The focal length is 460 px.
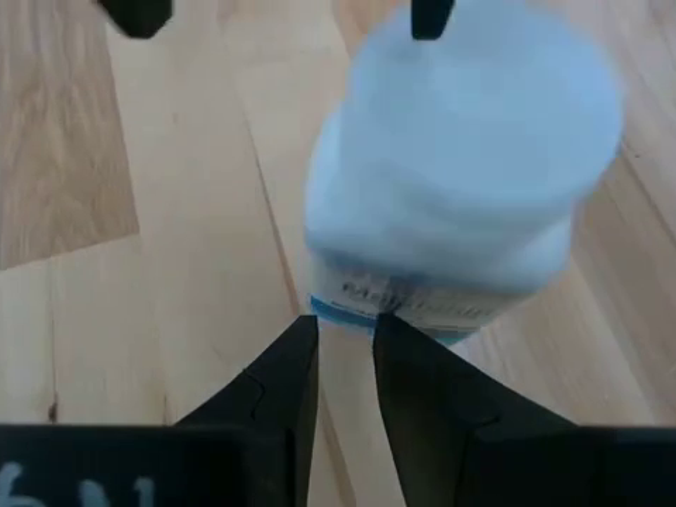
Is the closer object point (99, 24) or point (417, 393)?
point (417, 393)

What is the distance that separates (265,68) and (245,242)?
71 mm

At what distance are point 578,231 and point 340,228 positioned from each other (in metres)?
0.106

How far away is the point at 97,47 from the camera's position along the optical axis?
172mm

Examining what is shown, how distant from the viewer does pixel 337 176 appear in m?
0.081

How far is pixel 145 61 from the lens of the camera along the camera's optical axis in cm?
17.1

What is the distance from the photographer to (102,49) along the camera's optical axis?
0.172 m

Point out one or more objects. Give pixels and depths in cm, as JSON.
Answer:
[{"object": "label", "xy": [414, 304], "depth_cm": 10.4}]

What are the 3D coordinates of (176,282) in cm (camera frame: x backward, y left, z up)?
(-14.2, 5.1, -0.9)

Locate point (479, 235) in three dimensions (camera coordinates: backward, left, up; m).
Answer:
(-0.077, -0.023, 0.003)

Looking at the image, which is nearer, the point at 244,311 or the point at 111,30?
the point at 244,311

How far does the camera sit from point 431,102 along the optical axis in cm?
7.1

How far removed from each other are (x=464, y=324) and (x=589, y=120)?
58mm

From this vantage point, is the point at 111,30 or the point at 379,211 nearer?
the point at 379,211

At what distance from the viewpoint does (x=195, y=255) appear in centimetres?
14.5

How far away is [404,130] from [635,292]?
0.394ft

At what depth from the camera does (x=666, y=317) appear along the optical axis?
14.8 centimetres

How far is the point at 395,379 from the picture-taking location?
86 mm
